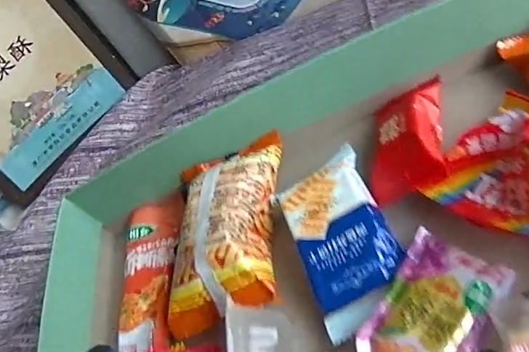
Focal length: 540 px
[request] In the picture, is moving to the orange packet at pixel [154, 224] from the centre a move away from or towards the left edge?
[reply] towards
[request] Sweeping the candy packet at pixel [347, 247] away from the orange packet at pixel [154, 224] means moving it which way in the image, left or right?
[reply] right
